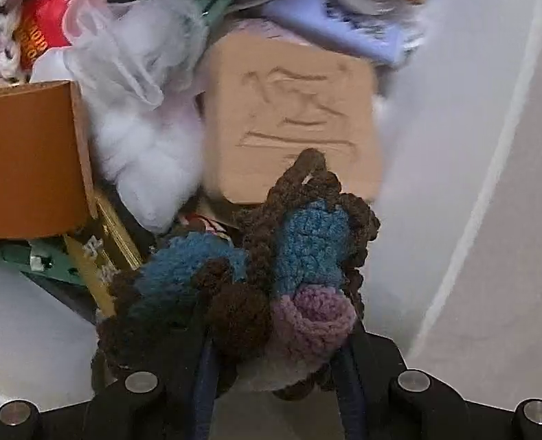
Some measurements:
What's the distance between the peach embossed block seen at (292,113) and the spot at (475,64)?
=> roughly 7.9 cm
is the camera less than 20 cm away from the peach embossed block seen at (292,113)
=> yes
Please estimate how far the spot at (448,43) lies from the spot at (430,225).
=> roughly 9.3 cm
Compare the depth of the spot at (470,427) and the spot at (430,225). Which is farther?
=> the spot at (430,225)
